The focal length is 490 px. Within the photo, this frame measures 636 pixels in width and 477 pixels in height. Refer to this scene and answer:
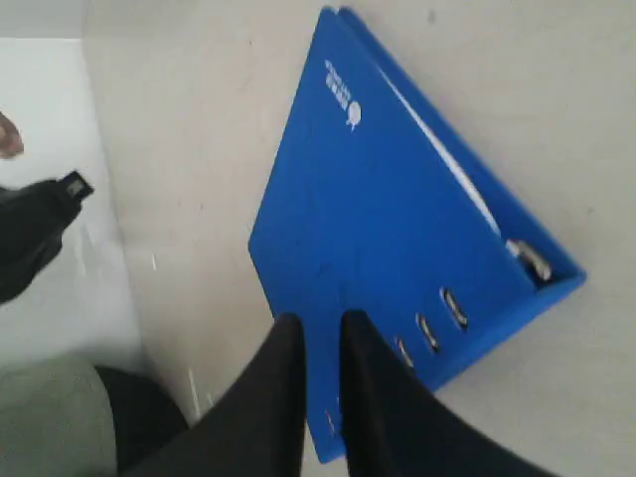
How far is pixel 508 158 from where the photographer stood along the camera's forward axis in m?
0.158

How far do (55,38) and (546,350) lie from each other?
3.132 feet

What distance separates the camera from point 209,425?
2.89 inches

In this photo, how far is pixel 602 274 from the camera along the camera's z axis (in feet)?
0.446

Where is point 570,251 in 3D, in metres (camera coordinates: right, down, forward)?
(0.074, 0.010, 0.143)

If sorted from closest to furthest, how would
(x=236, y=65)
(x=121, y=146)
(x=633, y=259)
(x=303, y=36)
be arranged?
(x=633, y=259) < (x=303, y=36) < (x=236, y=65) < (x=121, y=146)

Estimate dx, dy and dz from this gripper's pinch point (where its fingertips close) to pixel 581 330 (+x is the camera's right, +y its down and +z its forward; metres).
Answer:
(0.075, 0.000, 0.023)

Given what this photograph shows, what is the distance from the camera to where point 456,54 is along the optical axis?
0.564 ft

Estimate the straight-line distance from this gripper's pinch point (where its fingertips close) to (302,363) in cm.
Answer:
1.4

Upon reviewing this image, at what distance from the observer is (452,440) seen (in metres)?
0.066

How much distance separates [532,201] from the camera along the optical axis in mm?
153

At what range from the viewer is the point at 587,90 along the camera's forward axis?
13.4cm

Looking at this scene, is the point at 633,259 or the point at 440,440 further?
the point at 633,259

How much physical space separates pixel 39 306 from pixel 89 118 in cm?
34.5

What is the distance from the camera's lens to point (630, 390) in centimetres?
13.3

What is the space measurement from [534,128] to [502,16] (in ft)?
0.122

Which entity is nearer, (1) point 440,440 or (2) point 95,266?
(1) point 440,440

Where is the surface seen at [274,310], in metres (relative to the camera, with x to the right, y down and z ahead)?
(-0.026, 0.058, 0.301)

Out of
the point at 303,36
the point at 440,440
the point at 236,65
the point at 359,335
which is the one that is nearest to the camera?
the point at 440,440

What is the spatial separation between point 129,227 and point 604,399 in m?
0.814

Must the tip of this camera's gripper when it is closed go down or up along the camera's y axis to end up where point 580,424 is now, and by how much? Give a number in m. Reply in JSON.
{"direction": "down", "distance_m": 0.029}

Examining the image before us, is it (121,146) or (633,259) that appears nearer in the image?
(633,259)

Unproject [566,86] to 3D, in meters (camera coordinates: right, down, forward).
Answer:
(0.070, -0.036, 0.139)

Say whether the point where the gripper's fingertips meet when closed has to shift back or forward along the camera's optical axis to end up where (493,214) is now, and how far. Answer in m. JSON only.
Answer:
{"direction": "forward", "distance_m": 0.038}

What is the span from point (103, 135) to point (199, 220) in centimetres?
55.2

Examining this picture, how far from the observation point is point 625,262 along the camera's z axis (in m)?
0.130
